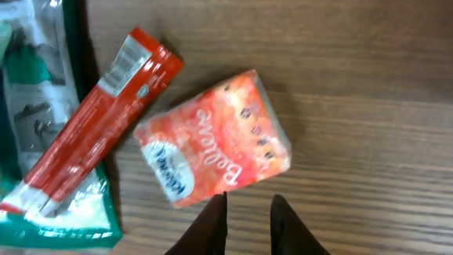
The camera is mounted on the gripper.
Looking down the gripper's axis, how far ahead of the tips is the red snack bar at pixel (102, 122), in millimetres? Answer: approximately 61 mm
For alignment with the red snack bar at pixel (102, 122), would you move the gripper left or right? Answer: left
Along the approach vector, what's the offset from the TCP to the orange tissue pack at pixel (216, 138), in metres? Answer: approximately 0.037 m
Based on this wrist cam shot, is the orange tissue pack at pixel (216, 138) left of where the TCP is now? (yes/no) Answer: yes
